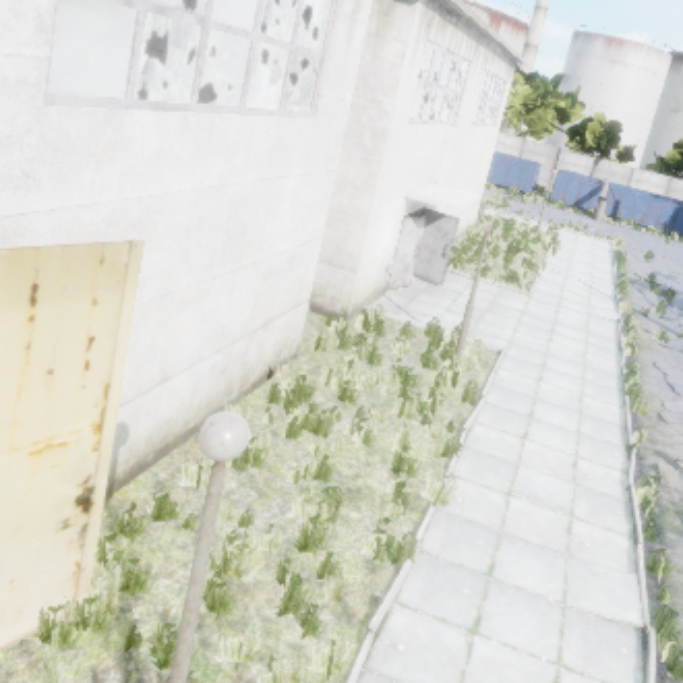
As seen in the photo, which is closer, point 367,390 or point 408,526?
point 408,526

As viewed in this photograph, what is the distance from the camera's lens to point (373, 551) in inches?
360

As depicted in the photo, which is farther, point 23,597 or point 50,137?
point 23,597

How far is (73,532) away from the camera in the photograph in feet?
23.6

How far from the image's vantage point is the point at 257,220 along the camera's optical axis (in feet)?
34.0

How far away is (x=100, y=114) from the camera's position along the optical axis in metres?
6.66

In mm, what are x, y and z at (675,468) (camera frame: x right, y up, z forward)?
(6469, -2441, 12372)

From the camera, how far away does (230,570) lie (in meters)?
7.95

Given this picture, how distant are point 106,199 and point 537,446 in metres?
8.64

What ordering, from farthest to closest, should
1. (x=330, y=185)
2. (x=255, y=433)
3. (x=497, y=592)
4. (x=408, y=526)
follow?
(x=330, y=185) → (x=255, y=433) → (x=408, y=526) → (x=497, y=592)

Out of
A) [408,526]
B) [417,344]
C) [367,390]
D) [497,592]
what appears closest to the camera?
[497,592]

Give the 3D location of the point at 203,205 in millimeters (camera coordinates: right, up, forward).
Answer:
(-1714, 1816, 8879)

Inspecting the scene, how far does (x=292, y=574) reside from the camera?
8.08 metres

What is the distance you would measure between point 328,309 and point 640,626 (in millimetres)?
9947

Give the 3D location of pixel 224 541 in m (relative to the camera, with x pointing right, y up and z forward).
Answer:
(-1.30, -2.32, 9.02)

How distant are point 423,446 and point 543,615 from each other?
3.51m

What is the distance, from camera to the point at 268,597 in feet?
27.2

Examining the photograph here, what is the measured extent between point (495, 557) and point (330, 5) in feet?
28.4

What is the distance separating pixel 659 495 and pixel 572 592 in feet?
11.9

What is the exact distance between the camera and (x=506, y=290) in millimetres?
21635

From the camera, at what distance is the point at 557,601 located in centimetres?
879

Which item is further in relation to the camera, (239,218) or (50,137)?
(239,218)

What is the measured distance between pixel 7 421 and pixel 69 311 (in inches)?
38.2
